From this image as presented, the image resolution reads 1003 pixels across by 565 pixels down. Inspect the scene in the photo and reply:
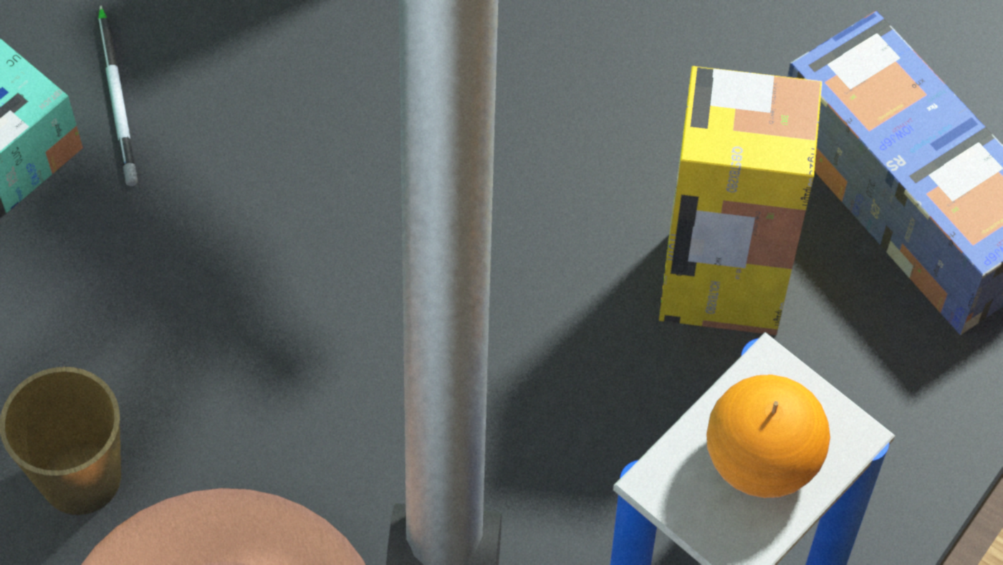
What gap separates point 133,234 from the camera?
5.128ft

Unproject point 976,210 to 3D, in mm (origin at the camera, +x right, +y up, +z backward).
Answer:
(293, 44, -1481)

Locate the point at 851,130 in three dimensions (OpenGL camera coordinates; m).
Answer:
(0.220, 0.095, -1.509)

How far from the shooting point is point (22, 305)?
1.538 metres

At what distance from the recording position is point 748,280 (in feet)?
4.828

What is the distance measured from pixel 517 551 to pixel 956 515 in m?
0.270

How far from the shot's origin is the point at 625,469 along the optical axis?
1272 mm

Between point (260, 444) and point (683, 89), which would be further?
point (683, 89)

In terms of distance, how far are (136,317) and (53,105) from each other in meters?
0.146

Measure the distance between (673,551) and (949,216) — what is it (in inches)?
10.53

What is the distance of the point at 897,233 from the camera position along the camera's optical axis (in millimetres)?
1530

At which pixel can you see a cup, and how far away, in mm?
[65, 437], 1478 mm

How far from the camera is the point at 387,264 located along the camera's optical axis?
5.096 feet

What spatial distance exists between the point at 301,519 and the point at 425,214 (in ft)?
1.401

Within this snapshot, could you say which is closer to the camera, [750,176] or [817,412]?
[817,412]

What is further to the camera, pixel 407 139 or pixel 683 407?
pixel 683 407

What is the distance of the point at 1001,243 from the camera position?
147.0 centimetres

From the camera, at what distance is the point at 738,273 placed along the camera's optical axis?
146.5cm
